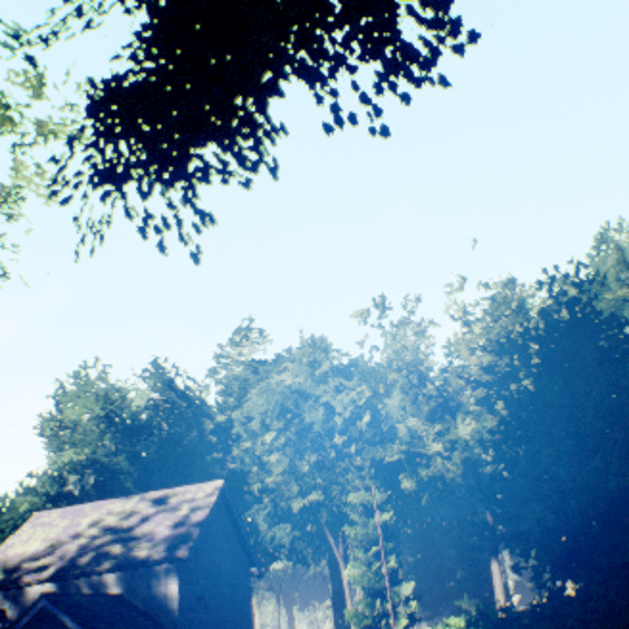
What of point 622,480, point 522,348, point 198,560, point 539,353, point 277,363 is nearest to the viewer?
point 622,480

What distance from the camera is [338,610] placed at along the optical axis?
70.3 m

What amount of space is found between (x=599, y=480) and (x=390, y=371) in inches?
1010

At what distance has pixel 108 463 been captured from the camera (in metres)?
63.3

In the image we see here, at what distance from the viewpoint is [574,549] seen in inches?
389

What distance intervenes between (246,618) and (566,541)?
28551 millimetres

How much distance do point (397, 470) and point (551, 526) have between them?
67660 mm

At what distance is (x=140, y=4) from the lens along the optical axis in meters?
12.3

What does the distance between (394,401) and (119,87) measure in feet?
181

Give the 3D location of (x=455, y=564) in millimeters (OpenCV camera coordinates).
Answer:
(17389, 30844, 71857)

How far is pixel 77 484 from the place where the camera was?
59.7 metres

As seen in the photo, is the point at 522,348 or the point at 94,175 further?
the point at 522,348

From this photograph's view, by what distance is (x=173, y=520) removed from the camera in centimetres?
3035

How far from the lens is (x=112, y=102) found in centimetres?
1027

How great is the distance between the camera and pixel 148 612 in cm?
2642

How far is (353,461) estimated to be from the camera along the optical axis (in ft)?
218

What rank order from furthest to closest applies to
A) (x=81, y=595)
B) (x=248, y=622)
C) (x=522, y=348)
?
(x=248, y=622) > (x=81, y=595) > (x=522, y=348)

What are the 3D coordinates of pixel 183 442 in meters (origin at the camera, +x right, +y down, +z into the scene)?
(-15.56, 15.56, 73.75)

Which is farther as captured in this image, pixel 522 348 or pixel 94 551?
pixel 94 551

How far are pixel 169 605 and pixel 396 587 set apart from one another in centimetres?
3545

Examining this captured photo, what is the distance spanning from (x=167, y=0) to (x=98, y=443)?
58.3 m

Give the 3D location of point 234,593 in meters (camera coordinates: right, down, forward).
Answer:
(-4.30, 15.35, 32.70)

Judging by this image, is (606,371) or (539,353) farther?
(539,353)
